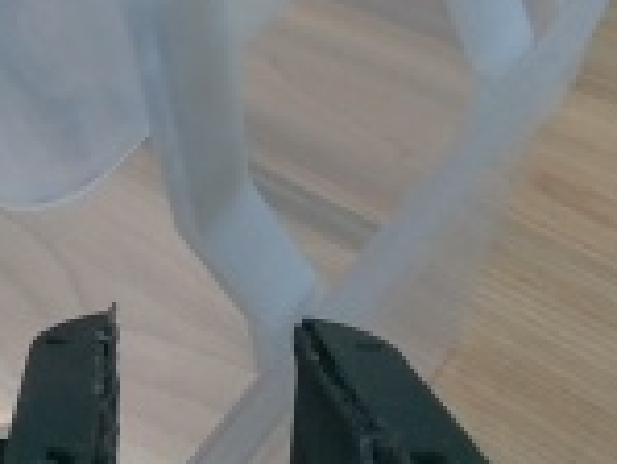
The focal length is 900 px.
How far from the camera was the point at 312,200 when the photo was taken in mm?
262

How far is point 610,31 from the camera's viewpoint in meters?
0.30

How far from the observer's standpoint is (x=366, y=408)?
85 mm

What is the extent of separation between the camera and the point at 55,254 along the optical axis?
248 millimetres

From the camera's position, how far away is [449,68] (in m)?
0.29

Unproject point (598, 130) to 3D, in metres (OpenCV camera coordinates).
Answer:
(0.079, -0.027, 0.279)

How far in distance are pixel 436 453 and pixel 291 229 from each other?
7.05 inches

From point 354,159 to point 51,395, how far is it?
0.19 meters

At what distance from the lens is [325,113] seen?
28.4 cm

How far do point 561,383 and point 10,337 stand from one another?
0.14 meters

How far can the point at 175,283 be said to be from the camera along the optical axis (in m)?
0.24

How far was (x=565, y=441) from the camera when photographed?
217 mm

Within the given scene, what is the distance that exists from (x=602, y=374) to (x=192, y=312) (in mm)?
100

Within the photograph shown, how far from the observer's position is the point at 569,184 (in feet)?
0.87

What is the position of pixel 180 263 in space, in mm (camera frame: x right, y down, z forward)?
(-36, 8, 247)

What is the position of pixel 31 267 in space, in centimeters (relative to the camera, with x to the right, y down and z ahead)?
(-7.8, 0.9, 24.5)

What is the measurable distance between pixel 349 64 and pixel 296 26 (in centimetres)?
2.5
